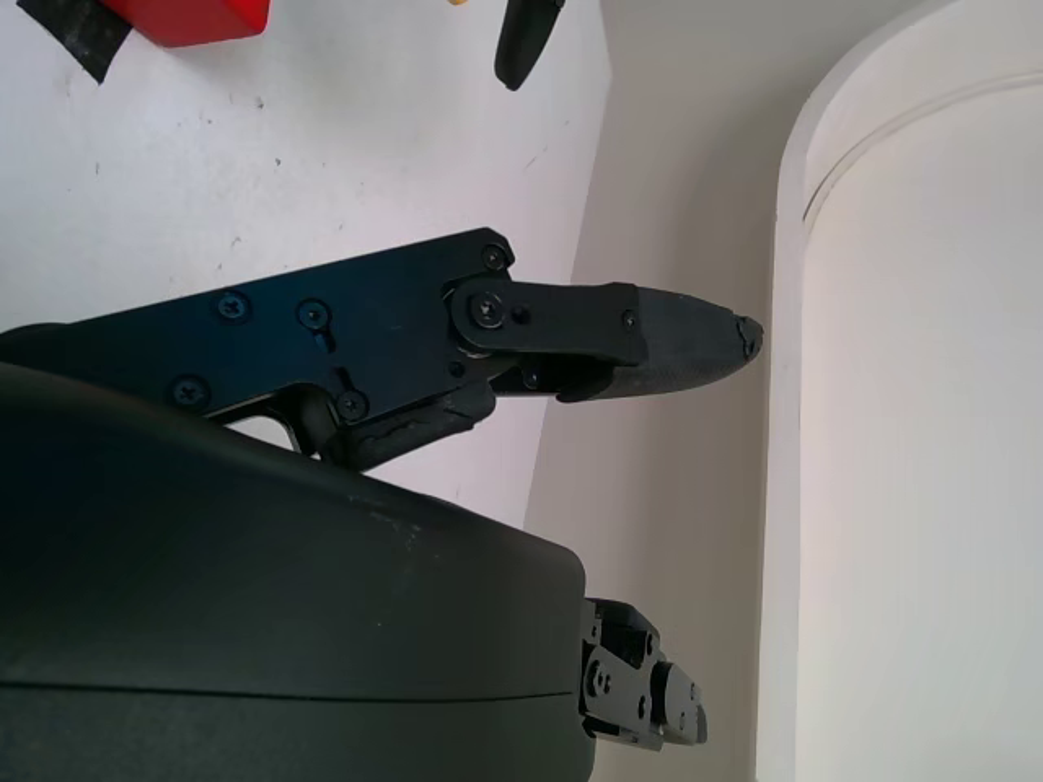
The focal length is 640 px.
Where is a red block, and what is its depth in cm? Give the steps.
Location: (186, 28)
Edge pixels: (131, 23), (266, 23)
Span in the image = 266 - 131 = 135 px
Physical span: about 4.5 cm
Distance from the camera = focal length * physical span / span in the image = 640 * 4.5 / 135 = 21.3 cm
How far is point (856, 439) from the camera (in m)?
0.657
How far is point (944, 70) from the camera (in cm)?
74.6
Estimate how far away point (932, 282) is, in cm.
69.0
